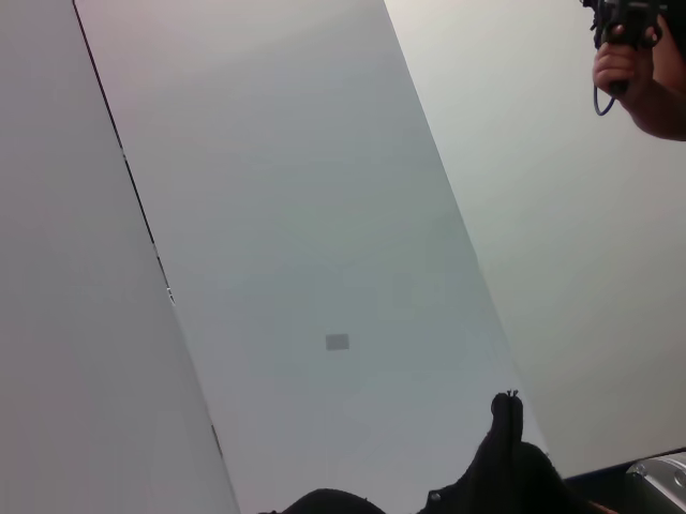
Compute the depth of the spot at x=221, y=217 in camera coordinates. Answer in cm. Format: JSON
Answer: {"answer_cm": 90}
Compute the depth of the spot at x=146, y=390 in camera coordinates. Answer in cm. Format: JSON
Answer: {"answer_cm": 78}
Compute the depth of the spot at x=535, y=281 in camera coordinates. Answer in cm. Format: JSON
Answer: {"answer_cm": 190}
